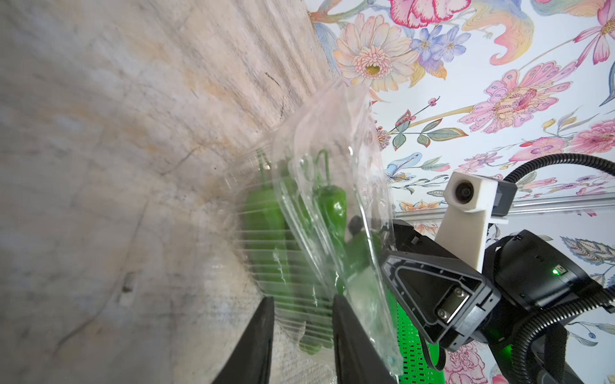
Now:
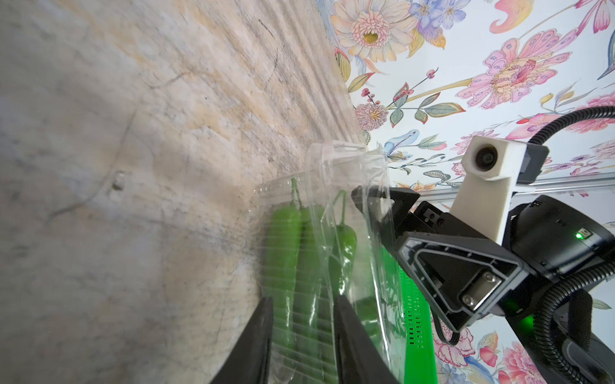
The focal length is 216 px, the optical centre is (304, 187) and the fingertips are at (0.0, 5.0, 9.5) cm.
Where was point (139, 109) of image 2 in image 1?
[150, 200]
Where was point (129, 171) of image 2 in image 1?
[139, 269]
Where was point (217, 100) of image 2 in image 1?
[225, 166]
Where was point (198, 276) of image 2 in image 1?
[206, 360]
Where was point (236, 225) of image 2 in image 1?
[244, 292]
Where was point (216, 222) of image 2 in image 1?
[224, 296]
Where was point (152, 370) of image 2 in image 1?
out of view
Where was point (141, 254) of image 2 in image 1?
[149, 355]
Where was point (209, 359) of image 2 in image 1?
out of view
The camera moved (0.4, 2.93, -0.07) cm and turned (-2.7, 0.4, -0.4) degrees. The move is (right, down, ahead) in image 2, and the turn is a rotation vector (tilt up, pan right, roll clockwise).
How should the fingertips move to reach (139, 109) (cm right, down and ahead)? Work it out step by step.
In image 1: (150, 200)
Lens distortion: small
Without the rotation = (150, 200) rotated by (2.7, -0.4, 0.4) degrees = (148, 189)
Disparity in y = 189 - 109 = 80 px
Pixels from centre = 189 - 187 = 2 px
Depth = (focal length * move down - pixels from centre * move ahead) / disparity = (216 * 2.93 - 2 * (-0.07)) / 80 = (632.88 - (-0.14)) / 80 = 633.02 / 80 = 7.9 cm
Right of the camera ≈ -6.1 cm
Down from the camera ≈ -2.7 cm
Offset = (right, down, depth) - fingertips = (-6.1, -2.7, 7.9) - (0.0, 5.0, 9.5) = (-6.1, -7.7, -1.6) cm
Between the fingers? no
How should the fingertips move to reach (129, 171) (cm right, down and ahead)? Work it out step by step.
In image 1: (139, 269)
Lens distortion: small
Without the rotation = (139, 269) rotated by (2.7, -0.4, 0.4) degrees = (139, 257)
Disparity in y = 257 - 171 = 86 px
Pixels from centre = 257 - 187 = 70 px
Depth = (focal length * move down - pixels from centre * move ahead) / disparity = (216 * 2.93 - 70 * (-0.07)) / 86 = (632.88 - (-4.9)) / 86 = 637.78 / 86 = 7.4 cm
Right of the camera = (x - centre x) * depth / focal length = (129 - 304) * 7.4 / 216 = -6.0 cm
Down from the camera = (y - centre y) * depth / focal length = (171 - 187) * 7.4 / 216 = -0.5 cm
Offset = (right, down, depth) - fingertips = (-6.0, -0.5, 7.4) - (0.0, 5.0, 9.5) = (-6.0, -5.5, -2.1) cm
Between the fingers? no
